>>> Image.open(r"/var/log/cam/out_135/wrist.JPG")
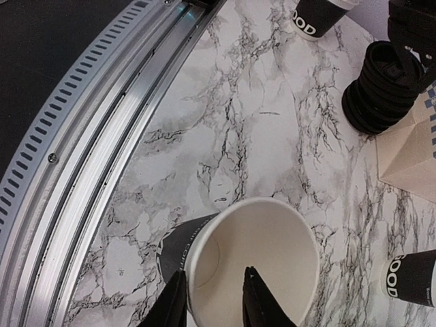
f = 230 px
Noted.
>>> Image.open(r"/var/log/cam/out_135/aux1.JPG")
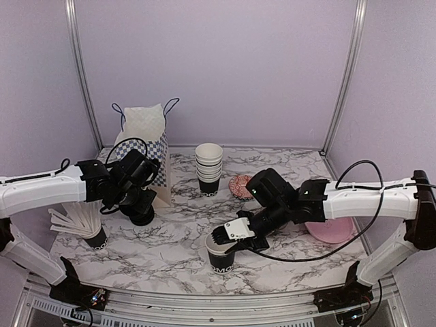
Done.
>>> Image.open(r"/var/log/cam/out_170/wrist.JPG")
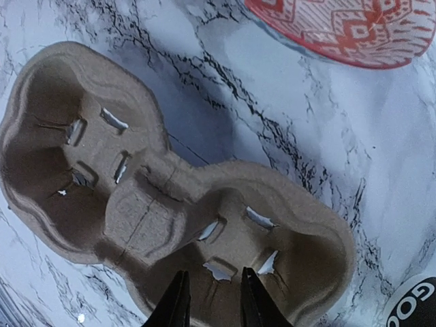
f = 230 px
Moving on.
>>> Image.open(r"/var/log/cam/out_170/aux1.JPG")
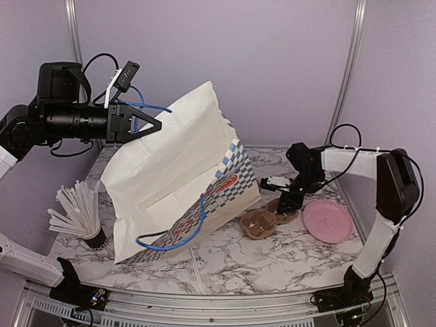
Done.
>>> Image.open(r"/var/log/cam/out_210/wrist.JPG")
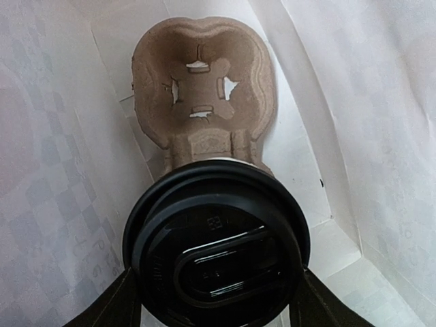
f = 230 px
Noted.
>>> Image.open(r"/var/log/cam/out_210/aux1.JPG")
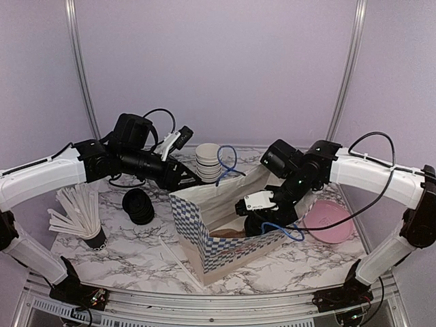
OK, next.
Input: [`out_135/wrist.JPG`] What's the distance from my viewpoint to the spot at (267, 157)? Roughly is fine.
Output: Depth: 26 cm.
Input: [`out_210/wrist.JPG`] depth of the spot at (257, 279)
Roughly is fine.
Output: Maybe 9 cm.
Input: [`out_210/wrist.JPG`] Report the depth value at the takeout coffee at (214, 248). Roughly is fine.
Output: Roughly 8 cm from the viewpoint.
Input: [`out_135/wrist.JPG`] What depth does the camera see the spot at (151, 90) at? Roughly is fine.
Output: Roughly 25 cm from the viewpoint.
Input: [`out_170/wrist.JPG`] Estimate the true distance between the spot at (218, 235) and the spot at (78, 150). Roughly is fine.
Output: About 11 cm apart.
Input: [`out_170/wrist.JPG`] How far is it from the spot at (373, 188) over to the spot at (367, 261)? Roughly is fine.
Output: Around 6 cm.
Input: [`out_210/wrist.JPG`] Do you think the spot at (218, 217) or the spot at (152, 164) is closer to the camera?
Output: The spot at (218, 217) is closer.
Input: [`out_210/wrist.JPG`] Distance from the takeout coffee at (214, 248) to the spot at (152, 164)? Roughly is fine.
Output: My estimate is 15 cm.
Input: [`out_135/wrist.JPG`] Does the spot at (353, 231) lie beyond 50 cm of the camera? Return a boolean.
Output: False
